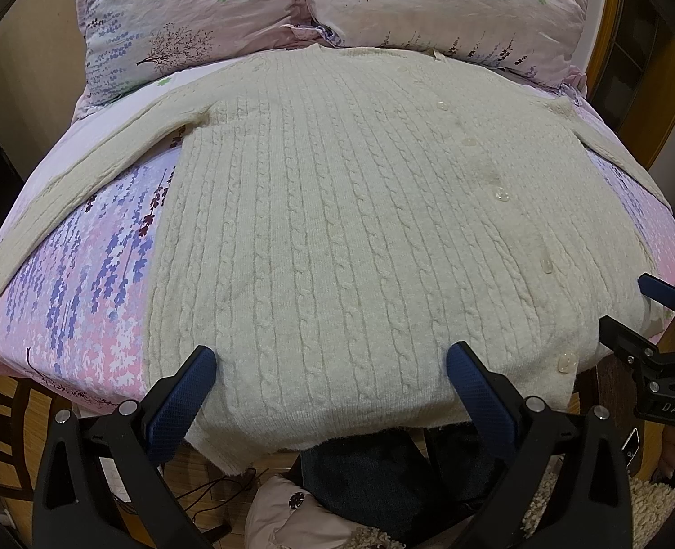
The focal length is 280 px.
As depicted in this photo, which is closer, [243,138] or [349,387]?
[349,387]

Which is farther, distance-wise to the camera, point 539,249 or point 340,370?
point 539,249

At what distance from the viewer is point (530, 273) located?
125mm

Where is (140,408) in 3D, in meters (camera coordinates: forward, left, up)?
(0.060, 0.058, -0.041)

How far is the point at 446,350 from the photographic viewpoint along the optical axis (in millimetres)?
108

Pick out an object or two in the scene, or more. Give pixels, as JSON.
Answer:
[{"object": "cream cable-knit cardigan", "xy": [333, 227]}, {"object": "flowered bedsheet", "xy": [89, 263]}]

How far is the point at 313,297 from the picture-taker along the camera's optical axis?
0.120 metres

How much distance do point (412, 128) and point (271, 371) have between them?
191 millimetres

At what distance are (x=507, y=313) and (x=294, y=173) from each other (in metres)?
0.142

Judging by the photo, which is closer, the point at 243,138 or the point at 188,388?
the point at 188,388

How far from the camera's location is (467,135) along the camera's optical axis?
0.188m

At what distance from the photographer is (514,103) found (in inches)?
9.99

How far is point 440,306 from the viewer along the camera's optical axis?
0.387 ft

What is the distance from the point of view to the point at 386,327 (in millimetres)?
114

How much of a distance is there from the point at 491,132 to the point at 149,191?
28.9 cm

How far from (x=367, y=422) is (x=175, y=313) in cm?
10.1

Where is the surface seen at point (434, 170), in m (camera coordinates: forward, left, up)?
(0.164, -0.063, 0.067)

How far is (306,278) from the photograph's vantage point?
125 mm
